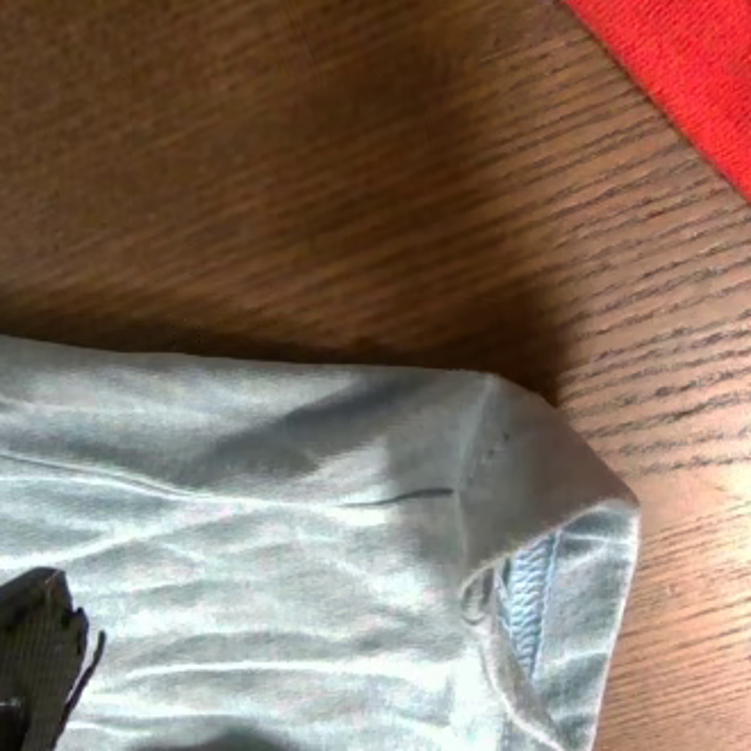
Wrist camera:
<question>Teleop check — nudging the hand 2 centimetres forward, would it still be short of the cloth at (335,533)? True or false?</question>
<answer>true</answer>
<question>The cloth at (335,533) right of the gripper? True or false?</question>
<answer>false</answer>
